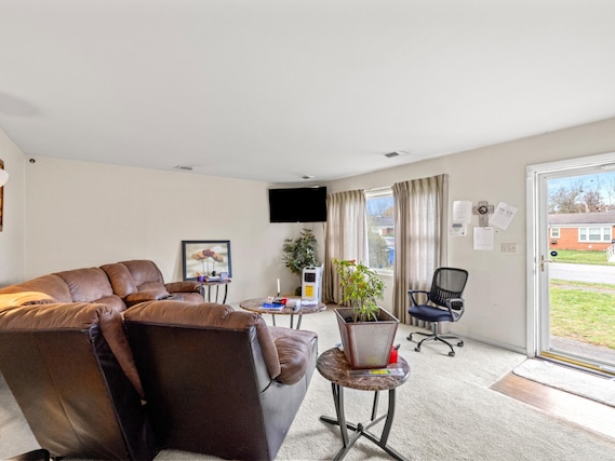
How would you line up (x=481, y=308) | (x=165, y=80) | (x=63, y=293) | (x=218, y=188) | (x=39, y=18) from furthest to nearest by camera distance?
(x=218, y=188) > (x=481, y=308) > (x=63, y=293) > (x=165, y=80) > (x=39, y=18)

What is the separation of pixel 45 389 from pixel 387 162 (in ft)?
13.8

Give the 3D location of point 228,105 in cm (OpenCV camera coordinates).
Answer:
(-64, -101, 251)

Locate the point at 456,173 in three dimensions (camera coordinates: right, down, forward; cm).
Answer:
(193, -74, 401)

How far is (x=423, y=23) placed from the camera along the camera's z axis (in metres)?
1.54

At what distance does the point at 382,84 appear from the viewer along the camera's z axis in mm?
2169

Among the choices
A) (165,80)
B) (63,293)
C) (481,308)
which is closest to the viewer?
(165,80)

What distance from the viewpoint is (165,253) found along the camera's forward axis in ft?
16.6

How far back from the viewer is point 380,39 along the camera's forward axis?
5.47 ft

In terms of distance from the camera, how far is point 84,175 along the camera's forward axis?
4.40m

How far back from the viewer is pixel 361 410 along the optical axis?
230cm

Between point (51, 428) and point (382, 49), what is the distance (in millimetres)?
2793

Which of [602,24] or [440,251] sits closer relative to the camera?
[602,24]

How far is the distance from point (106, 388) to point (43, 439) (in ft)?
2.48

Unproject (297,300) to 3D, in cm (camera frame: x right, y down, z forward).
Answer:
(-11, 83, 369)

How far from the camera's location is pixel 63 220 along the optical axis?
4.24 m

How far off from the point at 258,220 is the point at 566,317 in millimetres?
4757

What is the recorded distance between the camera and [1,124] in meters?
2.94

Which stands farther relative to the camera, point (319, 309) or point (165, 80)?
point (319, 309)

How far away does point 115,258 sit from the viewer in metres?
4.60

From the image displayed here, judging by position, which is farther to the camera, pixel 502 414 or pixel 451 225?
pixel 451 225

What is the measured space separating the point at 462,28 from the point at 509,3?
0.71 ft

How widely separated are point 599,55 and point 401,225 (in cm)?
298
